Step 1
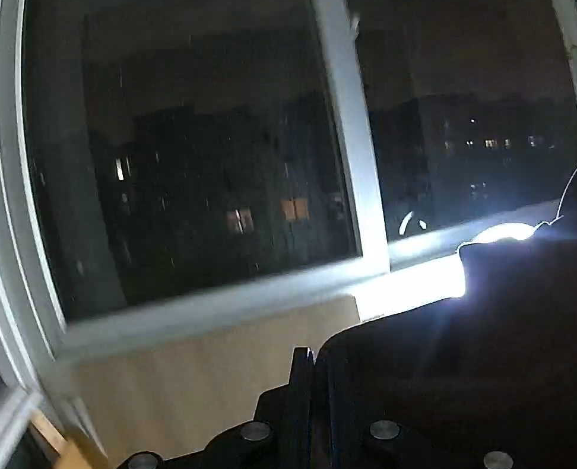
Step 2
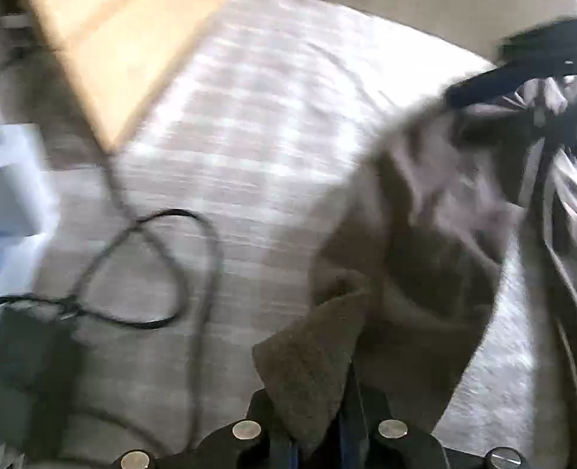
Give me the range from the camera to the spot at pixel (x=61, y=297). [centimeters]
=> ~16.9 cm
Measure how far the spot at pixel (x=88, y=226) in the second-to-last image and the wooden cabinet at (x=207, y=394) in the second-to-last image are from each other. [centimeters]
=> ~42.8 cm
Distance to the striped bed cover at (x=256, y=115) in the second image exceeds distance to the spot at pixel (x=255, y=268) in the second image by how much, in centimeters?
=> ~6.3 cm
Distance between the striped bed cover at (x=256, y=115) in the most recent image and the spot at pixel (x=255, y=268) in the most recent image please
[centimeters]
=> ~12.6 cm
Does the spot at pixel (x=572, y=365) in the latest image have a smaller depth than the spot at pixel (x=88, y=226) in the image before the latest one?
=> Yes
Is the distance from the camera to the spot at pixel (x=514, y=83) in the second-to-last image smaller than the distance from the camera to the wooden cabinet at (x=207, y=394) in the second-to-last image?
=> No
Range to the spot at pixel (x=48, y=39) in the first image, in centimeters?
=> ~60.4 cm
